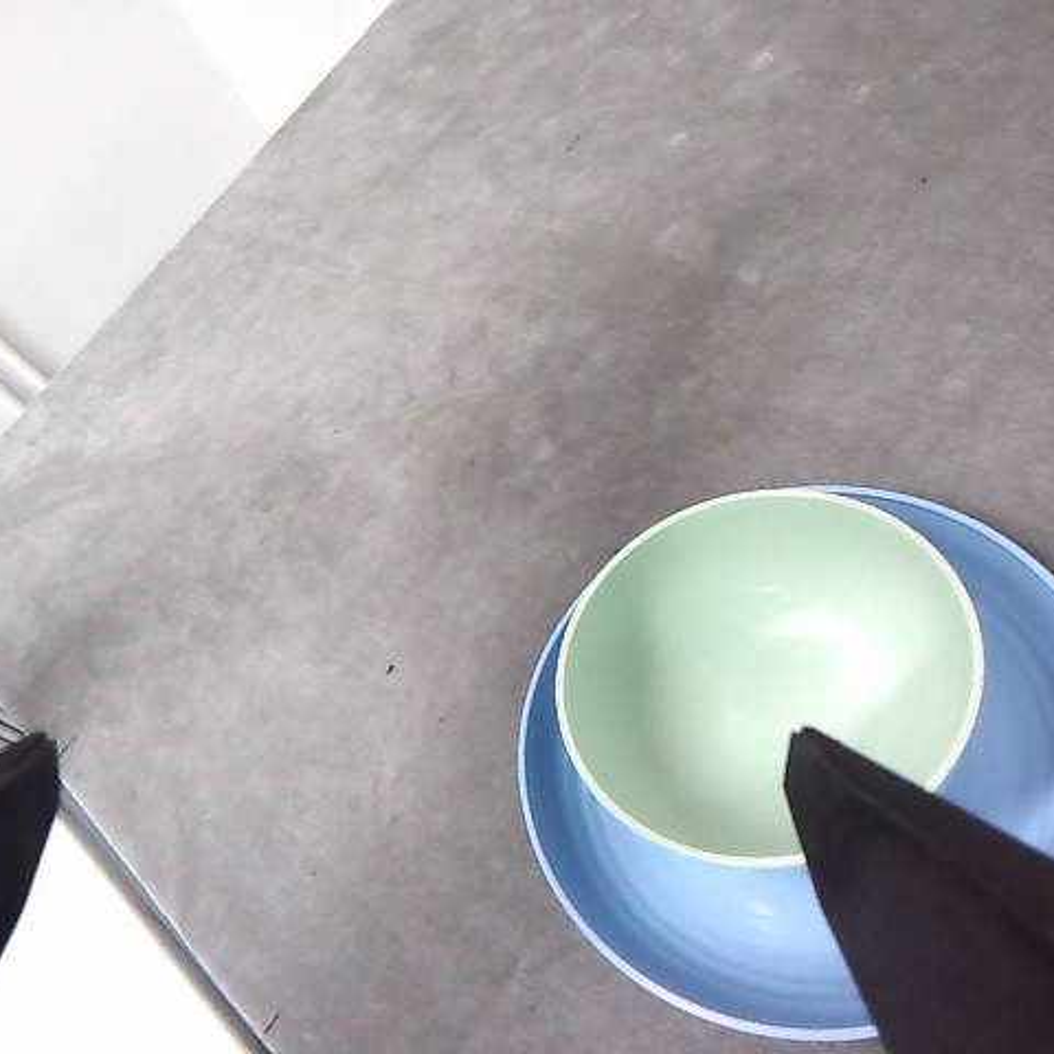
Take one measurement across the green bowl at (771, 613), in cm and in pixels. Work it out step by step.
True span ≈ 13.2 cm
Edges: (581, 776), (949, 569)
Span in pixels = √((949 − 581)² + (776 − 569)²) = 422 px
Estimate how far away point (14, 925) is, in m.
0.113
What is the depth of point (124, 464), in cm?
68.3
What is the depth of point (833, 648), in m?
0.361
